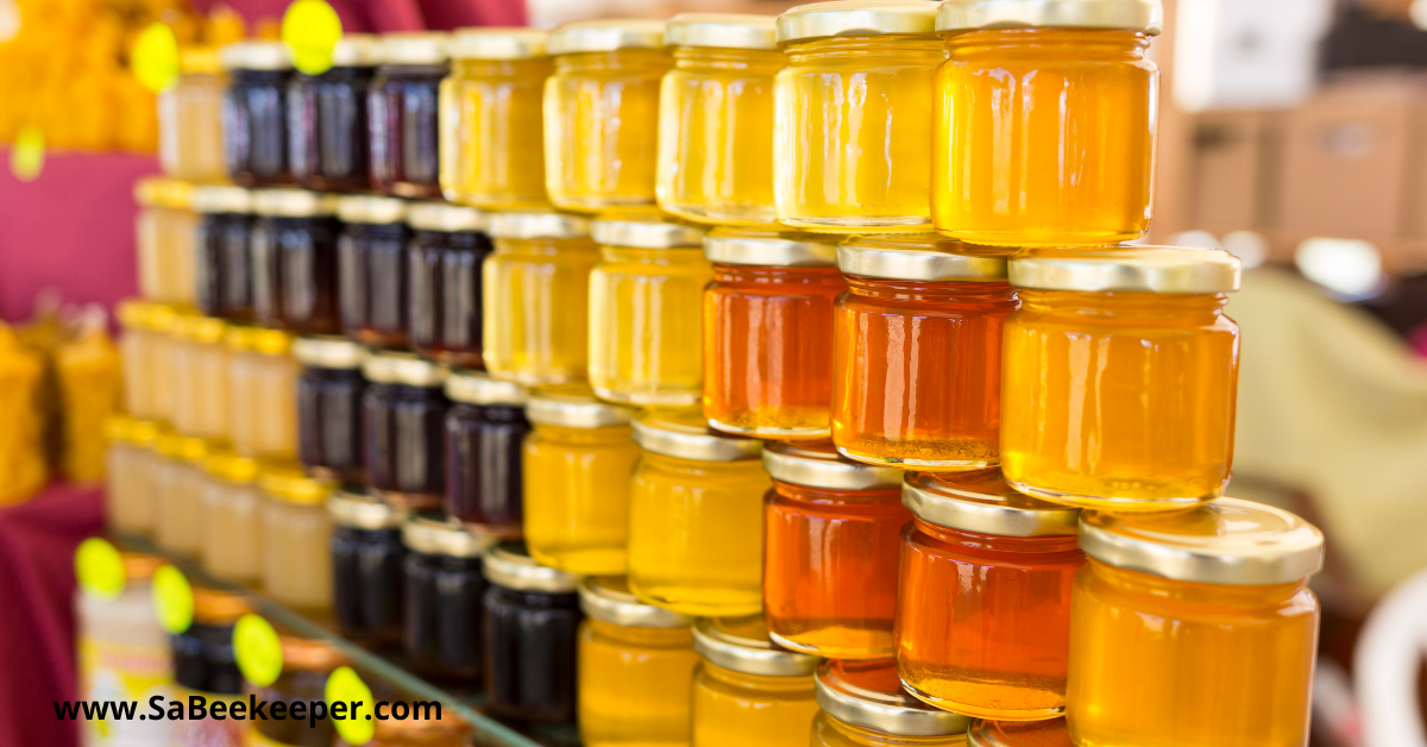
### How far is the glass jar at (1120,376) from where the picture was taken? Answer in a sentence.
From the viewpoint of this photo, the glass jar at (1120,376) is 18.2 in away.

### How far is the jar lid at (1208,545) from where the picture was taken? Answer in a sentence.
From the viewpoint of this photo, the jar lid at (1208,545) is 18.1 in away.

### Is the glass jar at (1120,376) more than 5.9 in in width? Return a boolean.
False

